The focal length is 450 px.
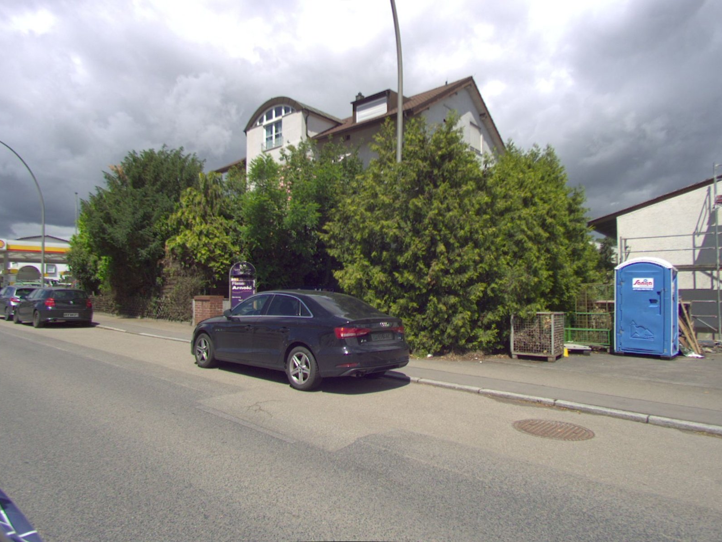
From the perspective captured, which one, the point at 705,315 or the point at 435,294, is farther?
the point at 705,315

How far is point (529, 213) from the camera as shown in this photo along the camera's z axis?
35.9 feet

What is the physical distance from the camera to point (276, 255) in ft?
54.4

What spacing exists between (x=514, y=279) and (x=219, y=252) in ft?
35.4

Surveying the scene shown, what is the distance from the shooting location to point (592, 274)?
14234 mm

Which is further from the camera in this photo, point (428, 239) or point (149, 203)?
point (149, 203)

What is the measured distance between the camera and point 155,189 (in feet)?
59.5

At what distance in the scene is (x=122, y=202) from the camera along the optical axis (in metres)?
19.1

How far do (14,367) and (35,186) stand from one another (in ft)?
79.2

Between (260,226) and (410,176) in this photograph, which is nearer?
(410,176)

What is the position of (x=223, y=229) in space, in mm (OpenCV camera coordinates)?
(-5156, -1525, 16735)

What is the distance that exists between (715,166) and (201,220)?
667 inches

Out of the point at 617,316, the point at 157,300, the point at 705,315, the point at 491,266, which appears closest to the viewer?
the point at 491,266

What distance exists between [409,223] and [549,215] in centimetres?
412

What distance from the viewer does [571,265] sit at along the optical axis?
12372 millimetres

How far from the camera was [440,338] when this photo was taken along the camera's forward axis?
29.7 ft

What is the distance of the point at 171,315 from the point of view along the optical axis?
54.9ft

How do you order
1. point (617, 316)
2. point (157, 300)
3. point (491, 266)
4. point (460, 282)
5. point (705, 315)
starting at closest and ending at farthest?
point (460, 282)
point (491, 266)
point (617, 316)
point (705, 315)
point (157, 300)

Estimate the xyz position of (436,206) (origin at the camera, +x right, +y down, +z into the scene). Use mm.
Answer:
(1502, -1263, 9057)

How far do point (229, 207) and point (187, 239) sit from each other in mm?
1979

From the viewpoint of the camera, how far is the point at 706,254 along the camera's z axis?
14.7m

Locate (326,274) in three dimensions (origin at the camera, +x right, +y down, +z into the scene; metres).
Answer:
(-1.60, 0.16, 20.44)

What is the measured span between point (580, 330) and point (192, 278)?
12.7 meters
